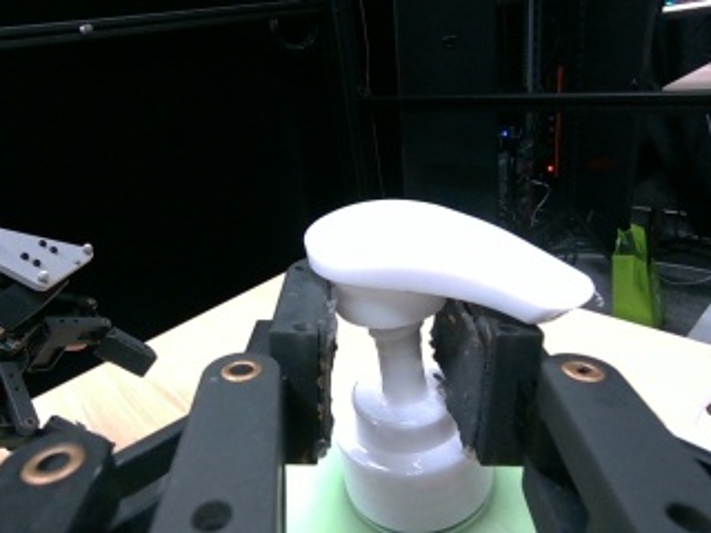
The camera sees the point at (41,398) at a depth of 20.6 inches.
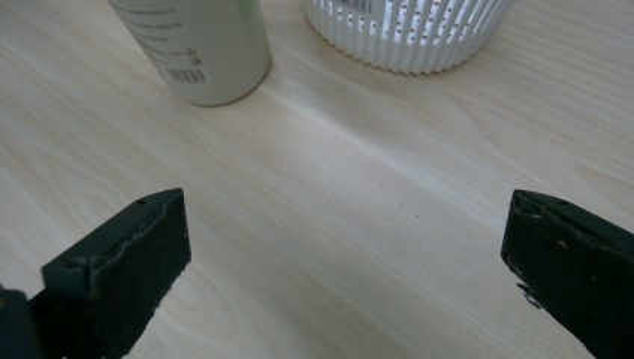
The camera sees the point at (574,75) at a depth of 8.8 inches.
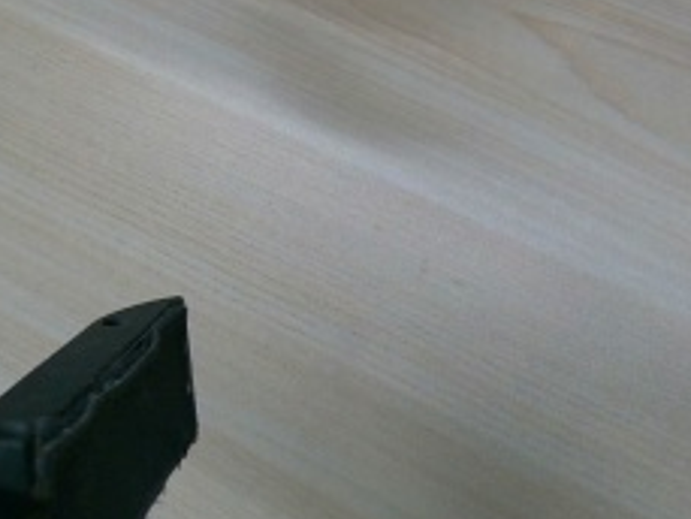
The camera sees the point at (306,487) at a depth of 6.3 inches.
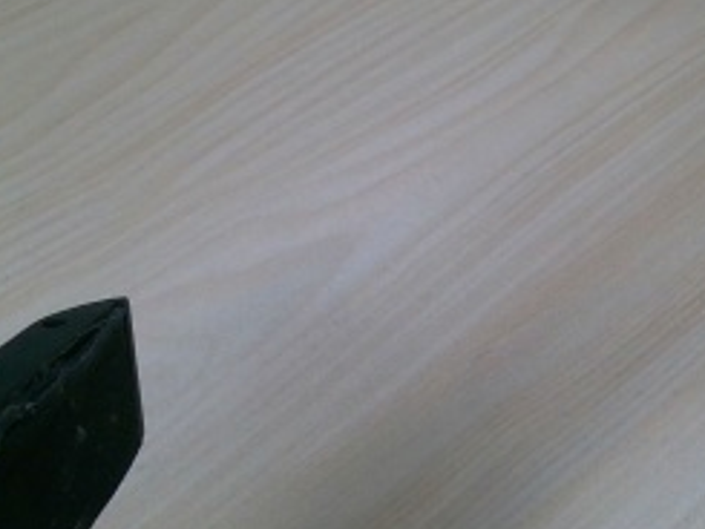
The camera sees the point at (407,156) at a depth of 9.1 inches.
